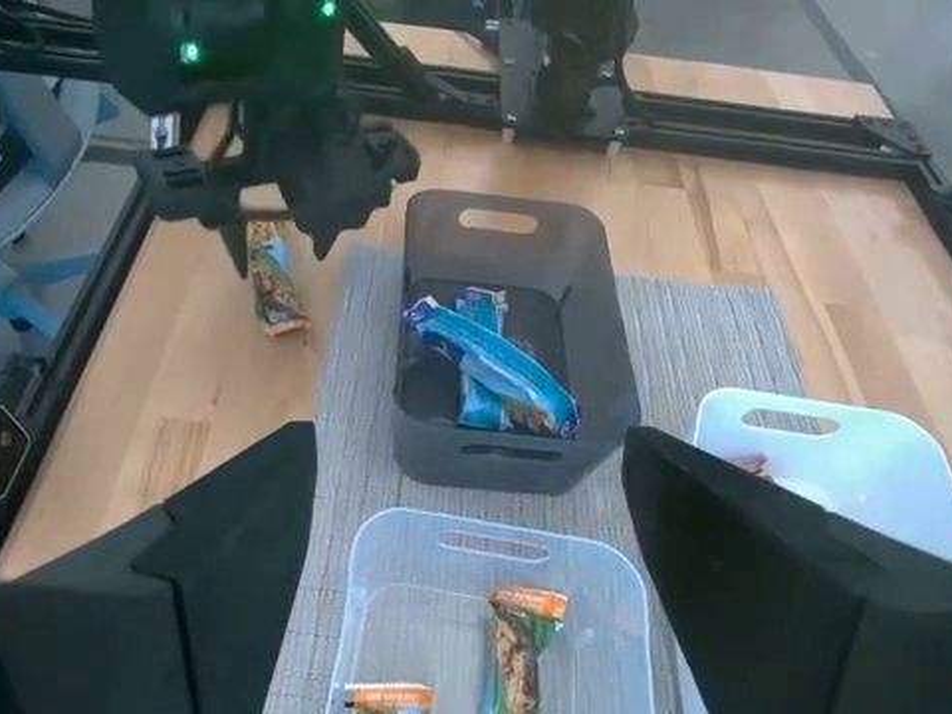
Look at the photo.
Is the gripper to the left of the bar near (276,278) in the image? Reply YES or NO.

NO.

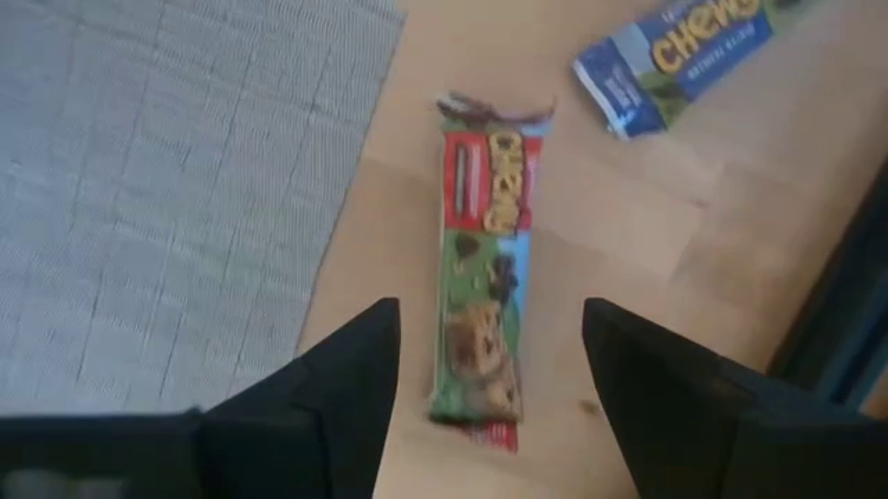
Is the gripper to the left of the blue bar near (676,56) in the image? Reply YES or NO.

YES.

